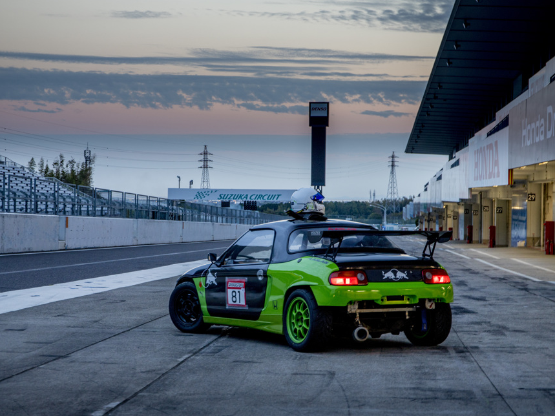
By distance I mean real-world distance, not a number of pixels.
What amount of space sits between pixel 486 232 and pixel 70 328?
42905 millimetres

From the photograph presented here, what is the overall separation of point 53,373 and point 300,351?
2251 millimetres

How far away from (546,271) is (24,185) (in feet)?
58.2

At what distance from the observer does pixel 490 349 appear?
23.1 feet

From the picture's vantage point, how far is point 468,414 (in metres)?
4.57

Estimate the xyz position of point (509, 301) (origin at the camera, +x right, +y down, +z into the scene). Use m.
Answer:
(3.77, 1.52, 11.70)

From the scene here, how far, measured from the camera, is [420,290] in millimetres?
6722

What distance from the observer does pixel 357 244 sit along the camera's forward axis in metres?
7.33

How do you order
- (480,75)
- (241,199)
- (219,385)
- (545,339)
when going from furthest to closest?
(241,199)
(480,75)
(545,339)
(219,385)

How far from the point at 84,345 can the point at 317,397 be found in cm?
304

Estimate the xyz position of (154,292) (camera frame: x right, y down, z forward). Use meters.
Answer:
(-2.17, 1.49, 12.68)

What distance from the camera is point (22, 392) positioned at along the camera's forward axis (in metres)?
5.11

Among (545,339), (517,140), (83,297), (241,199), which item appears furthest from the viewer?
(241,199)

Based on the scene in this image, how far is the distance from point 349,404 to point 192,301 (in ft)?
12.2

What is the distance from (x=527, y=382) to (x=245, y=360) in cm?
238

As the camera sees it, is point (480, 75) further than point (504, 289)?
Yes

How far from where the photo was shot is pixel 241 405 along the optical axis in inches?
188

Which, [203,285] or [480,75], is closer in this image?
[203,285]

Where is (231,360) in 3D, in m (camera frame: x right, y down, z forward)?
(-0.41, 1.37, 6.45)

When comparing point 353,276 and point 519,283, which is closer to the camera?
point 353,276

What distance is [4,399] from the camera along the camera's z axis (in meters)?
4.90

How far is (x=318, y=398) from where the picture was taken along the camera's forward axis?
498cm

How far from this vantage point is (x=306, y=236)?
7.36m
